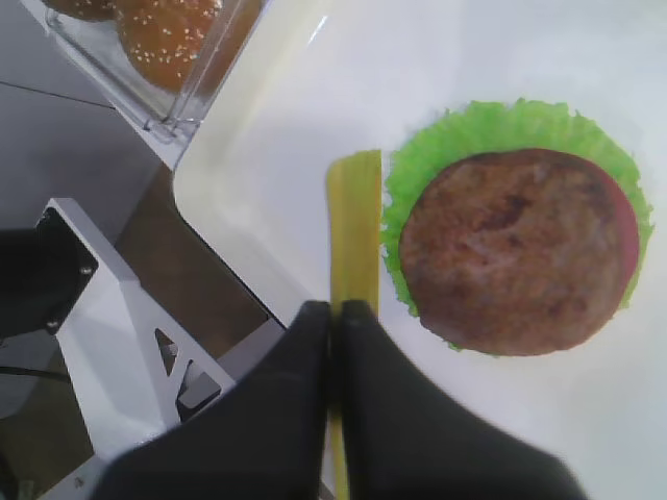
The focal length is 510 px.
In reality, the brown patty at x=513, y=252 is 8.9 cm wide.
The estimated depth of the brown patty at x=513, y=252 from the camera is 21.2 cm.
